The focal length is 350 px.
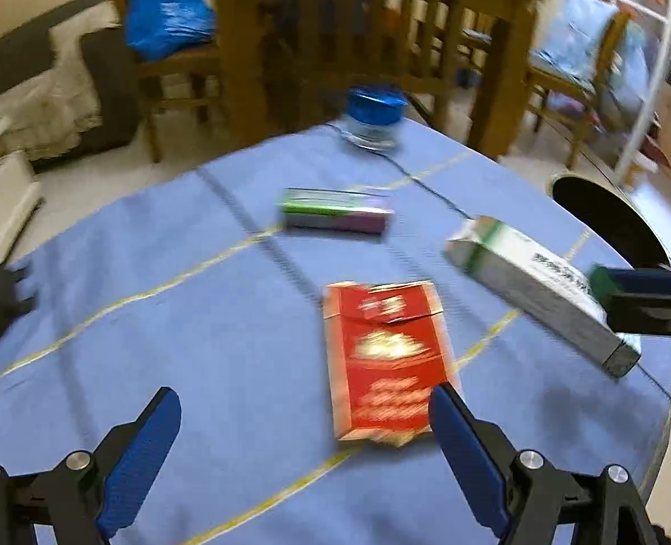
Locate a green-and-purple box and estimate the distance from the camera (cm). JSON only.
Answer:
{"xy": [334, 211], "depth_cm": 25.0}

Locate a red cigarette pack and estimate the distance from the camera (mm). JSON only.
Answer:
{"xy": [379, 360], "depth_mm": 176}

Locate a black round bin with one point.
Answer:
(604,225)

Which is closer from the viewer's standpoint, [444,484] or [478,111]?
[444,484]

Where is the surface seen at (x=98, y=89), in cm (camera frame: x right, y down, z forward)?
(-95.1, -79.3, 103.1)

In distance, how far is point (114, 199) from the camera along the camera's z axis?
3.353 ft

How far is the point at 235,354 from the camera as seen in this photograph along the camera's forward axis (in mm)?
191

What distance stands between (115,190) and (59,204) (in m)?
0.274

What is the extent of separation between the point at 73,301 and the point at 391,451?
244mm

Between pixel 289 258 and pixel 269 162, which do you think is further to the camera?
pixel 269 162

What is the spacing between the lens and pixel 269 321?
0.207 m

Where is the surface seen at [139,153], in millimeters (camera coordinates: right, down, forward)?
(-809, -518, 1223)

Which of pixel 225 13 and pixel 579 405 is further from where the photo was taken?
pixel 225 13

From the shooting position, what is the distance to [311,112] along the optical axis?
0.766m

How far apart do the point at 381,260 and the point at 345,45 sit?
0.639m

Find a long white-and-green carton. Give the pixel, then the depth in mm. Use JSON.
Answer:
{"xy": [537, 292], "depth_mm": 207}

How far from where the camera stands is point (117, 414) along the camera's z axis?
157 mm

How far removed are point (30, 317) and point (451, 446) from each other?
0.970 ft

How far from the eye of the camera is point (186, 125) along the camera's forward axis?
137.5 centimetres

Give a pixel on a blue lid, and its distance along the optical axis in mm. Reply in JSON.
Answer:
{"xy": [374, 121], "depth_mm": 328}

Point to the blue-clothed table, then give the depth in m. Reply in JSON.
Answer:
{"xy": [166, 326], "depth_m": 0.200}

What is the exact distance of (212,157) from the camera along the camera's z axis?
1.185m

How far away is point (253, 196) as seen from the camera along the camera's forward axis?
285 millimetres
